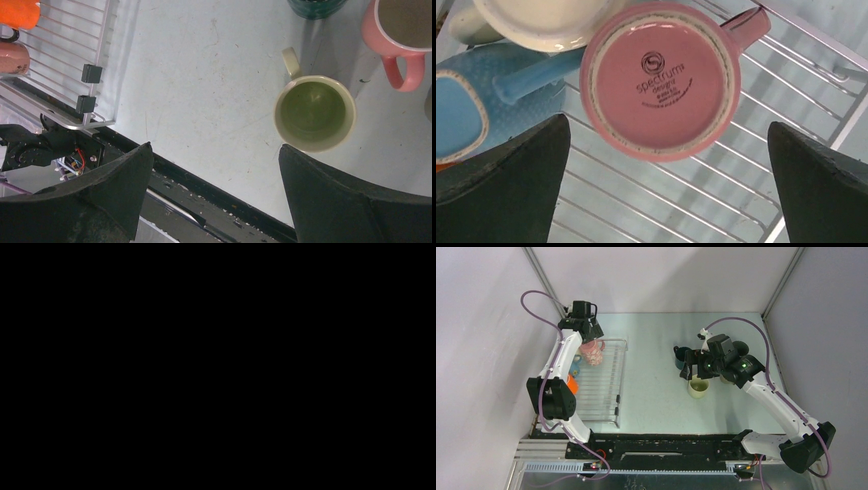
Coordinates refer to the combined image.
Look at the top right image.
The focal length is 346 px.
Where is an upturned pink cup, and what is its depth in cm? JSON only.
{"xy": [660, 80], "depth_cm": 18.2}
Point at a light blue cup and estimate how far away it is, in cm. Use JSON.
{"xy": [449, 112], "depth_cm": 19.2}
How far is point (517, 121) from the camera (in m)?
0.22
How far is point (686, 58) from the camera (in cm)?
17.9
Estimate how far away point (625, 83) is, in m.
0.18
